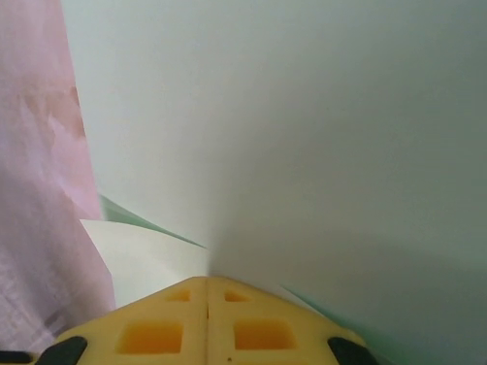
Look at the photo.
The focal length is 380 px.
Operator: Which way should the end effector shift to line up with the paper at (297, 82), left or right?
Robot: Right.
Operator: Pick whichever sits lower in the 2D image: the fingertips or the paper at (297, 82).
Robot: The fingertips.
